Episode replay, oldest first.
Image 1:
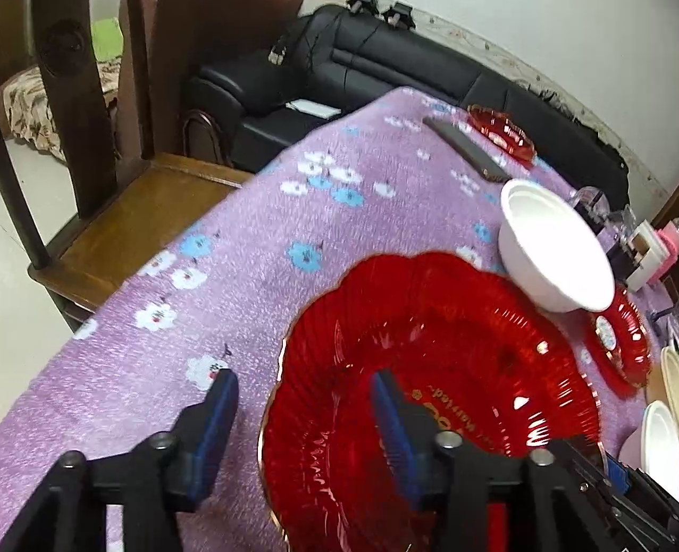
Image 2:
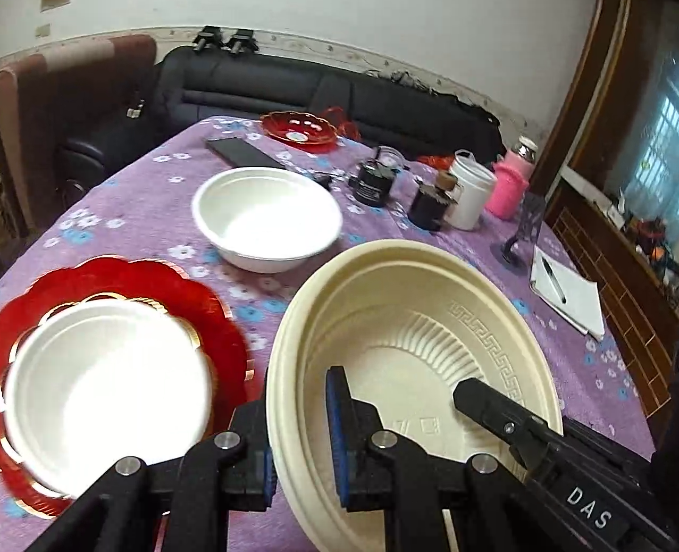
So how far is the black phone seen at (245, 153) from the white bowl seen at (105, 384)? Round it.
Roughly 18 inches in a straight line.
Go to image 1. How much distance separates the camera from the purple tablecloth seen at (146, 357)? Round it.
Roughly 5 inches from the viewpoint.
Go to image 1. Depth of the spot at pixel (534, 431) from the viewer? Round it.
6 inches from the camera.
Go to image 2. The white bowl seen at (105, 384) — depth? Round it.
6 inches, roughly.
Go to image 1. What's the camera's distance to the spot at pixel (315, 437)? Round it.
The camera is 5 inches from the spot at pixel (315, 437).
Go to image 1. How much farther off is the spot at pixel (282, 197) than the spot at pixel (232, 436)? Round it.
Something like 4 inches.
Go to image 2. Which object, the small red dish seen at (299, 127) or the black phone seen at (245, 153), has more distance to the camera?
The small red dish is deeper.
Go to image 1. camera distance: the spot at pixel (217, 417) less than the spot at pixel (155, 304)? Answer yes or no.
Yes
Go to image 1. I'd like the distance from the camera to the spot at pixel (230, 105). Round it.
39 inches from the camera.
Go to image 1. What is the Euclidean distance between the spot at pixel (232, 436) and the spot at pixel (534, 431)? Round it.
Best guess: 7 inches.
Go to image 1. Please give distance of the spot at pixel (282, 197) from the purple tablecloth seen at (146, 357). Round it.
It comes to 6 inches.
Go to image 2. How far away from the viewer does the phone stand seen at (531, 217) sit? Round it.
The phone stand seen at (531, 217) sits about 19 inches away.
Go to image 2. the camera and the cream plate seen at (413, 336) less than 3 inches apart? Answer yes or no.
No
